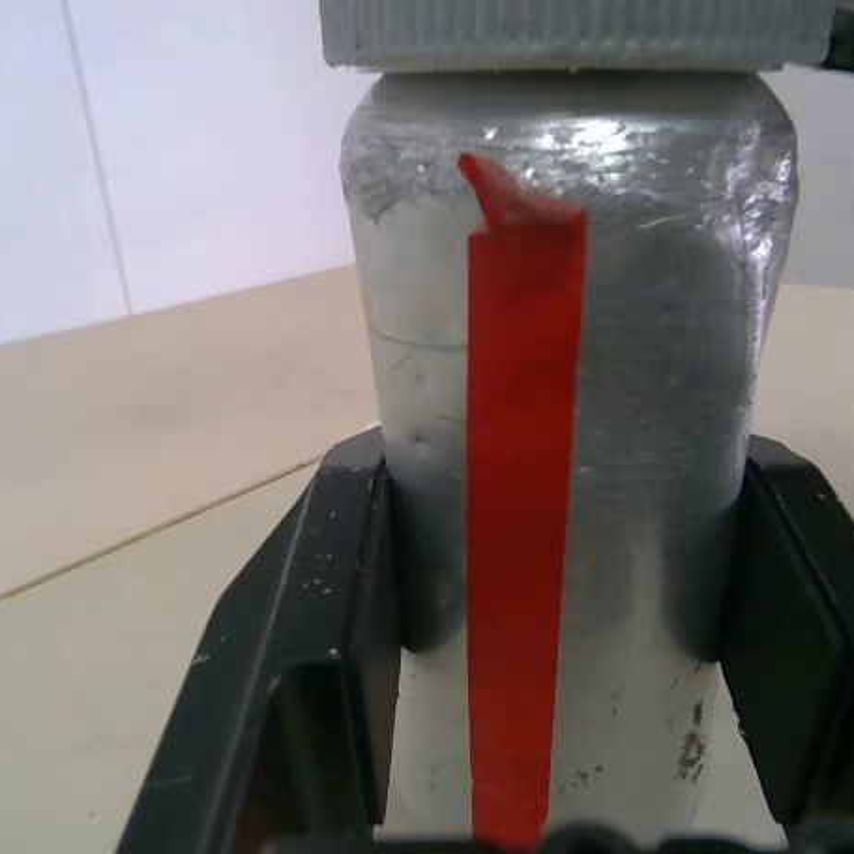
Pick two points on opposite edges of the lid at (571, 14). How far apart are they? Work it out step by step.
True span ≈ 4.3 cm
Edge pixels: (321, 14), (832, 14)
Span in the image = 832 - 321 = 511 px
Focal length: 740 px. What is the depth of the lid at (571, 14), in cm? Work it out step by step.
Distance from the camera = focal length · true span / span in the image = 740 · 4.3 / 511 = 6.2 cm
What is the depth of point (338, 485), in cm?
7.7
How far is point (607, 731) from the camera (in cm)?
8.1
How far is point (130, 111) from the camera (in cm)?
59.5
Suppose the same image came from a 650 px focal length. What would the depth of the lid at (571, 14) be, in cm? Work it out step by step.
Distance from the camera = focal length · true span / span in the image = 650 · 4.3 / 511 = 5.5 cm
